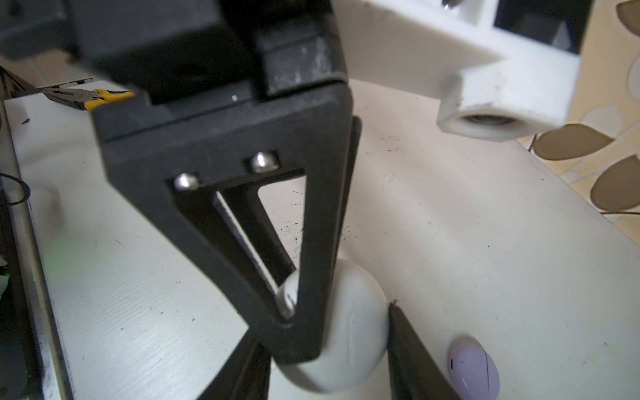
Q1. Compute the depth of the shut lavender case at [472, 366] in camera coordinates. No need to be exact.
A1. It's about 23 centimetres away.

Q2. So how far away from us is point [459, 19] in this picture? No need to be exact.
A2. Maybe 6 centimetres.

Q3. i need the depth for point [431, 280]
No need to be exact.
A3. Looks like 29 centimetres.

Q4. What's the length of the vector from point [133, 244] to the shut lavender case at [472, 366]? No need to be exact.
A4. It's about 38 centimetres.

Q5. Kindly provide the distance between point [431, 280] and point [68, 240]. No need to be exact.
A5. Around 41 centimetres, point to point.

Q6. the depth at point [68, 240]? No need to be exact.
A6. Somewhere near 23 centimetres.

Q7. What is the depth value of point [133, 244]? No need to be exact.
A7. The depth is 24 centimetres.

